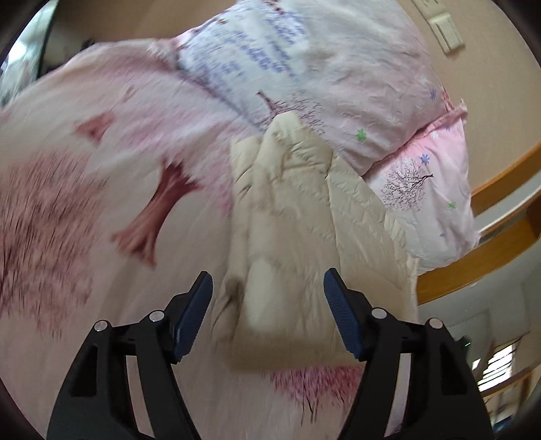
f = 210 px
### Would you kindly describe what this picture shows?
A cream quilted garment lies on a bed with pink patterned bedding and printed pillows, with the black fingers of a gripper visible in the foreground.

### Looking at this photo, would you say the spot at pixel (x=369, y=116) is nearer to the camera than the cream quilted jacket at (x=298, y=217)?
no

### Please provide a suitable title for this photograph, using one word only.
Bedroom

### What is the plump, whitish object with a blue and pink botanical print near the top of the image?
It is a pillow.

